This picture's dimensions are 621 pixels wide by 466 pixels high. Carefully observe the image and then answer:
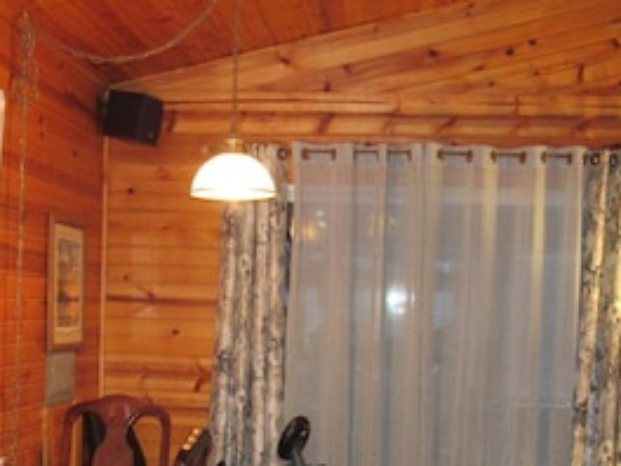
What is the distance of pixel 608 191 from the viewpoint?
4838 mm

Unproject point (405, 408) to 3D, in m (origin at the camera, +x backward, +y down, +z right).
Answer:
(-4.79, 0.84, 0.46)

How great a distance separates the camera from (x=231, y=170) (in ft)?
12.3

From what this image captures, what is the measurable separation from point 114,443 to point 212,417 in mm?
604

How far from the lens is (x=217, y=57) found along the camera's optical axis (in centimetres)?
503

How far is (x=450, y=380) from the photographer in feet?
15.8

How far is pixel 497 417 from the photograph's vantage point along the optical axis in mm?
4801

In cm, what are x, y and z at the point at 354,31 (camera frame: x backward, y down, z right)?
(-501, -96, 21)

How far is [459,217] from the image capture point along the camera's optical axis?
4897mm

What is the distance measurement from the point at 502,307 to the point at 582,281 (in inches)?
15.6

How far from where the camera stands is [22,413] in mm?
3966

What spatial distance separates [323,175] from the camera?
494cm

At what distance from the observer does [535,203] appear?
191 inches

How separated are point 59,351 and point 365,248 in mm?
1524

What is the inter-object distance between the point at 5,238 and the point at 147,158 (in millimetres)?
1378

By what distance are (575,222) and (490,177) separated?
1.50ft

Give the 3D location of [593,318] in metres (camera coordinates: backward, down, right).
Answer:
(-4.76, 0.41, 1.35)

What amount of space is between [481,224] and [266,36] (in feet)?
4.41
